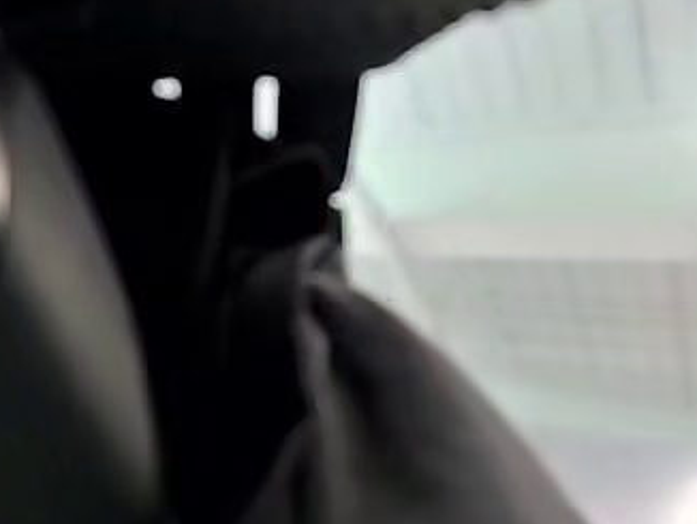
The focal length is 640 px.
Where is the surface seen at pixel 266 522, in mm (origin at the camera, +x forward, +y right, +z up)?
(74, -9, -29)

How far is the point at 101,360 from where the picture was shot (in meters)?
0.063

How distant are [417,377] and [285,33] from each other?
0.046 meters

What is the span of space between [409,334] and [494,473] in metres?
0.020

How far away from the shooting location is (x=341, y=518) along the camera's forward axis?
0.074 meters

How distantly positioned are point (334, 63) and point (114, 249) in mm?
32

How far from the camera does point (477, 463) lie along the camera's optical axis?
81 mm

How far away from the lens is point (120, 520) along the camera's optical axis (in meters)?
0.070

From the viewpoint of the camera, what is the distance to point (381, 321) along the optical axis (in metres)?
0.091

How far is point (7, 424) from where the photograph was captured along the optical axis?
2.34 inches

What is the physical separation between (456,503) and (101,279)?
4.6 centimetres

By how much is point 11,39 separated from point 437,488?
6.5 cm

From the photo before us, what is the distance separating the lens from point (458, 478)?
79 mm

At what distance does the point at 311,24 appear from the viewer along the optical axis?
0.208 ft

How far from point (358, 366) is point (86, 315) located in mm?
37

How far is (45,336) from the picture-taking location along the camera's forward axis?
5.6 centimetres

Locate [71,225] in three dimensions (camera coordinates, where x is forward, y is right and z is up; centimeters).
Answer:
(5.9, -2.7, 0.3)

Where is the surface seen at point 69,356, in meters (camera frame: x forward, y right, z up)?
(0.059, -0.027, -0.009)
